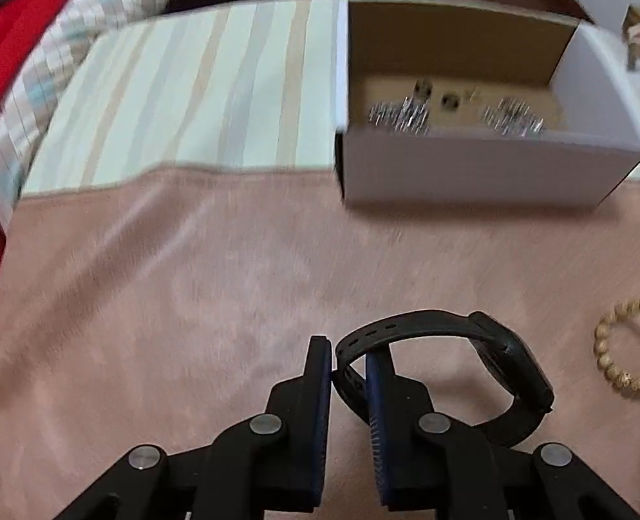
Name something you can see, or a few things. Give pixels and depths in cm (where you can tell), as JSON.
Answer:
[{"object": "striped cloth", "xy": [213, 96], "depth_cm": 28.0}, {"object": "black wristband", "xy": [485, 350]}, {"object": "pink cloth", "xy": [213, 270], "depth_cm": 22.9}, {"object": "white cardboard box", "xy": [471, 173], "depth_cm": 20.1}]

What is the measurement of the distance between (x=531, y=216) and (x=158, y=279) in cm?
23.8

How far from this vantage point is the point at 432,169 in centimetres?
19.9

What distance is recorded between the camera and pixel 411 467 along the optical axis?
71 mm

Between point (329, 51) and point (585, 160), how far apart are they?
0.214 metres

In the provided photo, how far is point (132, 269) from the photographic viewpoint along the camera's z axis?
231 mm

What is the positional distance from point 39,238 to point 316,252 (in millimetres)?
215

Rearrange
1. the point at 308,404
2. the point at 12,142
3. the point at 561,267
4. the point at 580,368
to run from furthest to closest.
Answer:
the point at 12,142 > the point at 561,267 > the point at 580,368 > the point at 308,404

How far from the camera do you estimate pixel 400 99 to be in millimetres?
267

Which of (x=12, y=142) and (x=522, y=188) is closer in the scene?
(x=522, y=188)

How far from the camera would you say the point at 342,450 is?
188 mm

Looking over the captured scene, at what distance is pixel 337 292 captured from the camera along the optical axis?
22.0 centimetres

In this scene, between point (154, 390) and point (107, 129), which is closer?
point (154, 390)

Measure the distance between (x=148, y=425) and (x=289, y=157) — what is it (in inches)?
7.44

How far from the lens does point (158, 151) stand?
0.266 m

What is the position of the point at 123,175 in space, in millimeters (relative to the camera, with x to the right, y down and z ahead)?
(-146, -60, 261)

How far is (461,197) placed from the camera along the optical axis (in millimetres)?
226

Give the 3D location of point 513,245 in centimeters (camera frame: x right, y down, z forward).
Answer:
(11.9, -0.8, 22.2)
